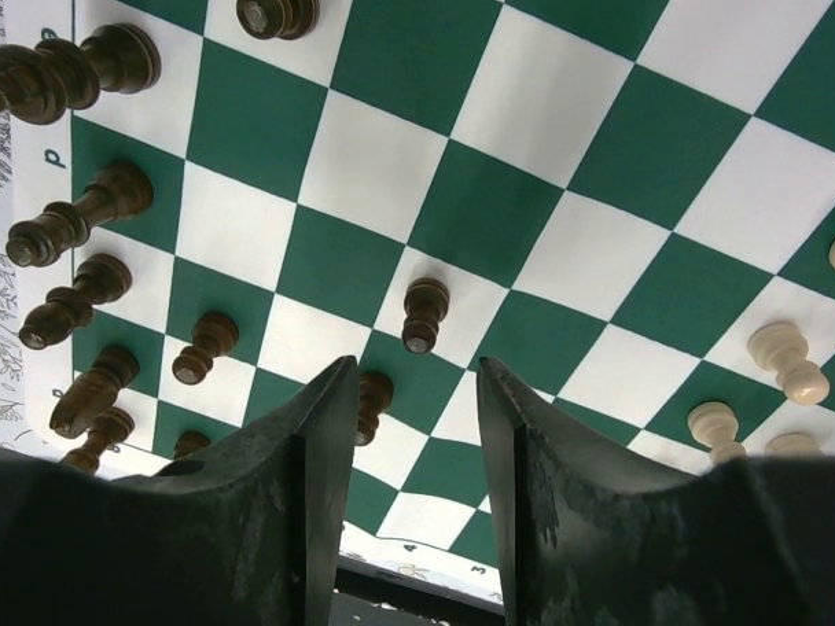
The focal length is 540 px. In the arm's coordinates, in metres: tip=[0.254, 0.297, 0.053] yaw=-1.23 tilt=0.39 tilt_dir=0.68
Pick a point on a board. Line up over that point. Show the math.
Board: at (609, 151)
Spot straight below the gripper: (422, 338)
Offset right in the picture ≈ 0.050 m
Offset up in the picture ≈ 0.052 m
Picture right, in the arm's axes = (cos(yaw), sin(yaw)) = (cos(-1.23), sin(-1.23)) = (0.334, -0.942)
Picture up, in the arm's axes = (-sin(yaw), cos(yaw)) = (0.942, 0.334)
Move = offset right × picture right + offset up × picture up = 0.050 × (0.334, -0.942) + 0.052 × (0.942, 0.334) = (0.066, -0.030) m
Target = tip + move = (0.254, 0.297) + (0.066, -0.030) = (0.320, 0.267) m
Distance to move = √(0.066² + (-0.030)²) = 0.072 m
Already lined up (within 0.02 m)? 0.072 ≥ 0.02, so no
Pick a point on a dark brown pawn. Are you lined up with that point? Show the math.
Dark brown pawn: at (214, 331)
Spot straight below the gripper: (422, 338)
Offset right in the picture ≈ -0.078 m
Offset up in the picture ≈ -0.013 m
Picture right, in the arm's axes = (cos(yaw), sin(yaw)) = (cos(-1.23), sin(-1.23)) = (0.334, -0.942)
Picture up, in the arm's axes = (-sin(yaw), cos(yaw)) = (0.942, 0.334)
Move = offset right × picture right + offset up × picture up = -0.078 × (0.334, -0.942) + (-0.013) × (0.942, 0.334) = (-0.038, 0.069) m
Target = tip + move = (0.254, 0.297) + (-0.038, 0.069) = (0.216, 0.366) m
Distance to move = √((-0.038)² + 0.069²) = 0.079 m
Lined up (within 0.02 m)? 0.079 ≥ 0.02, so no
